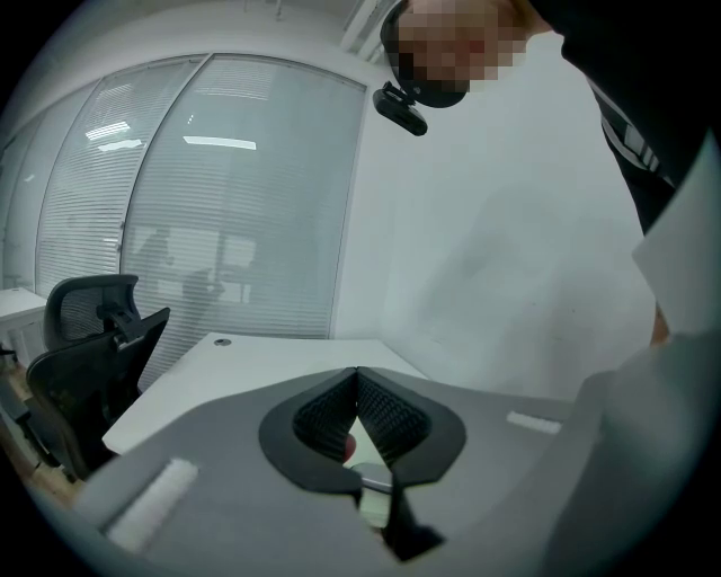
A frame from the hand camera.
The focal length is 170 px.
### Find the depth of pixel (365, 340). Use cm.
82.9

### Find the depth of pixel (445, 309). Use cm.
60.3

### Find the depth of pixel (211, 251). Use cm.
58.3

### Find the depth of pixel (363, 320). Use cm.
92.7

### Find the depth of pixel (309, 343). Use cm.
71.2

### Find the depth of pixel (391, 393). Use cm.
6.9

